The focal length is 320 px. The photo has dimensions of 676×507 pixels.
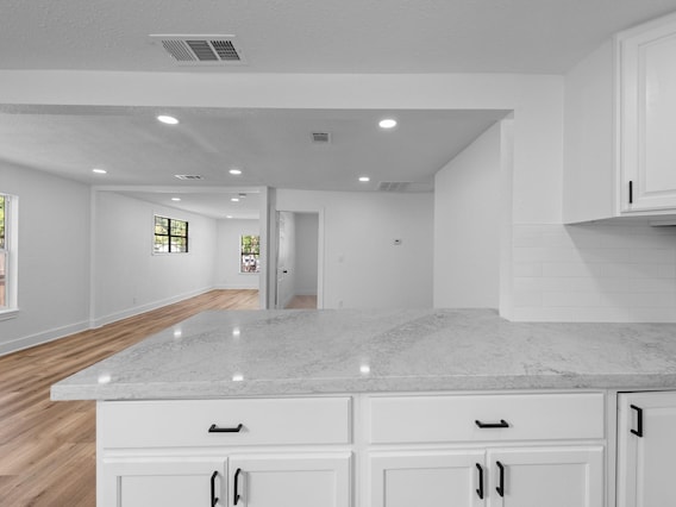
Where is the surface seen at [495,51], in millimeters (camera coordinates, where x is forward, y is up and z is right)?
(1510, 957, 750)

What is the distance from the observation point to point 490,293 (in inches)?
99.4

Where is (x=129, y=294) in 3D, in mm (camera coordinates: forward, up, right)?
(6282, -793, -4034)

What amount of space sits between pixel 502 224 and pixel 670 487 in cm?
120

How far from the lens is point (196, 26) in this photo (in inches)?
53.9

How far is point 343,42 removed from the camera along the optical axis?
1.45 metres

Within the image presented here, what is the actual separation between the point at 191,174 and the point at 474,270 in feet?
12.6

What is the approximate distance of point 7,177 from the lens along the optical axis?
3.95 m

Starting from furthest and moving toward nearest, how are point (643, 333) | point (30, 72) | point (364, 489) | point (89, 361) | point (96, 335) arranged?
point (96, 335), point (89, 361), point (30, 72), point (643, 333), point (364, 489)

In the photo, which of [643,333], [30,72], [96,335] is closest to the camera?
[643,333]

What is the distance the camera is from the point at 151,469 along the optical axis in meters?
0.95

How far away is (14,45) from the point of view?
4.96ft

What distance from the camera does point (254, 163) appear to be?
153 inches

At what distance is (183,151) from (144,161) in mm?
738

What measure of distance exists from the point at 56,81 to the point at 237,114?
36.4 inches

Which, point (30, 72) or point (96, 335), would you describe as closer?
point (30, 72)

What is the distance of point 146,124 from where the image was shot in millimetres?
2670

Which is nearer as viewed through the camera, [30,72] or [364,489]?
[364,489]

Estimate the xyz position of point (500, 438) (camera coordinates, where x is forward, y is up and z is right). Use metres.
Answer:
(0.99, -0.57, 0.51)

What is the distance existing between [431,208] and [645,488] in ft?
16.6

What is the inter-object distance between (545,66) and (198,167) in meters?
3.73

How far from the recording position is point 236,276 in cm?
1078

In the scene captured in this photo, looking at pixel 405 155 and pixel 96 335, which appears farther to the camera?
pixel 96 335
